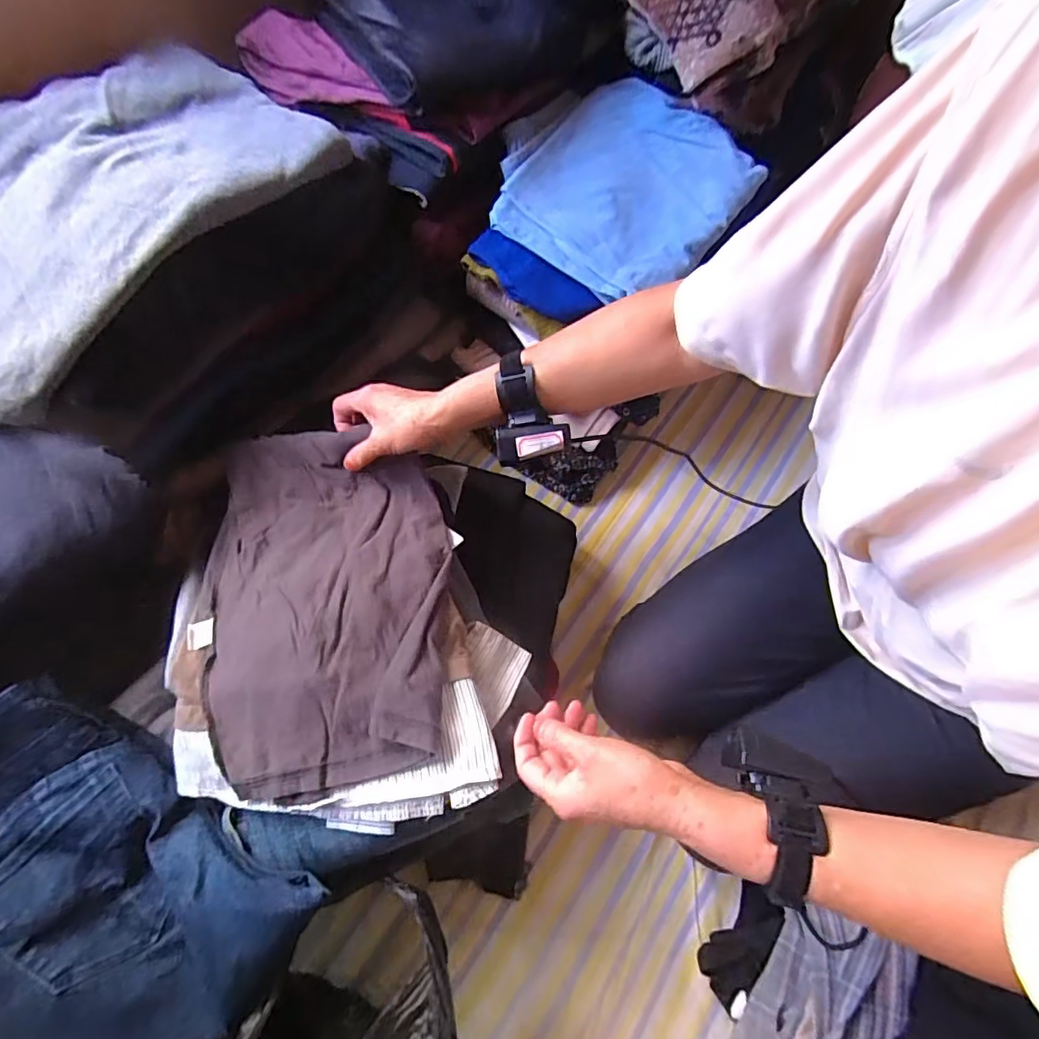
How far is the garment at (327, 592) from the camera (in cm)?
50.3
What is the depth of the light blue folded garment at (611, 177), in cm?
63.8
